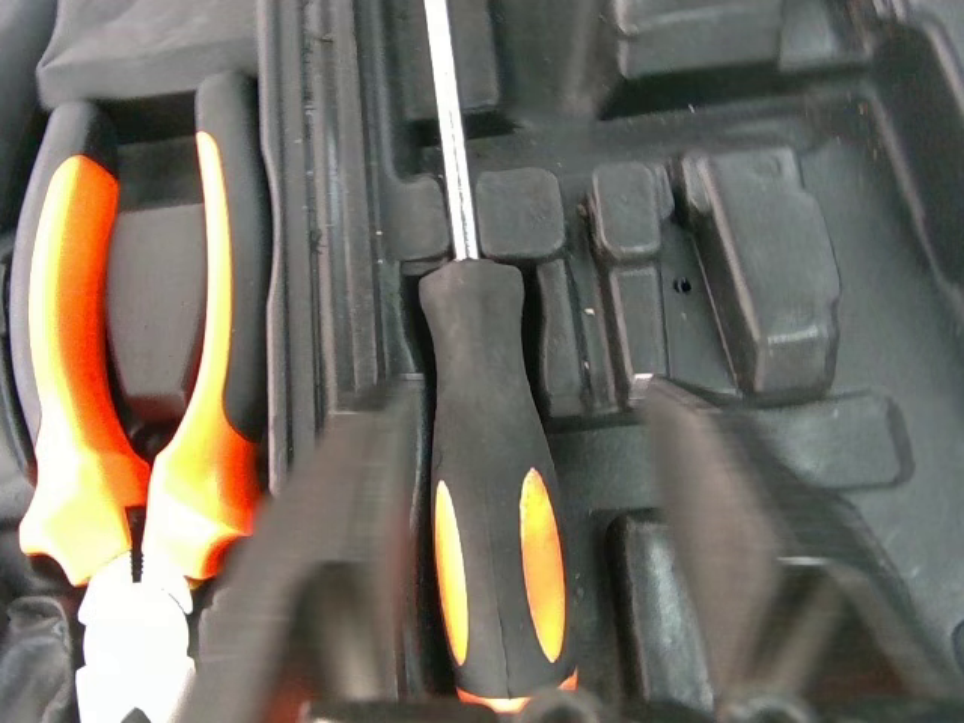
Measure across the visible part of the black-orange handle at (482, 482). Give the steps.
Real size ≈ 2.2 cm
Edge pixels: (431, 487), (555, 475)
Size in the image = √((555 - 431)² + (487 - 475)²) = 125 px
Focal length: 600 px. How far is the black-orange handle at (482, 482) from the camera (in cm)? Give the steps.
Depth = focal length × real size / size in the image = 600 × 2.2 / 125 = 10.6 cm
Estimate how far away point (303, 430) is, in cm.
10.4
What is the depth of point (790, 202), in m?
0.11
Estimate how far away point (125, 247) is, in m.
0.12
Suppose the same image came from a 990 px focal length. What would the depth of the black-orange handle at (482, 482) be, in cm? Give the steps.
Depth = focal length × real size / size in the image = 990 × 2.2 / 125 = 17.4 cm
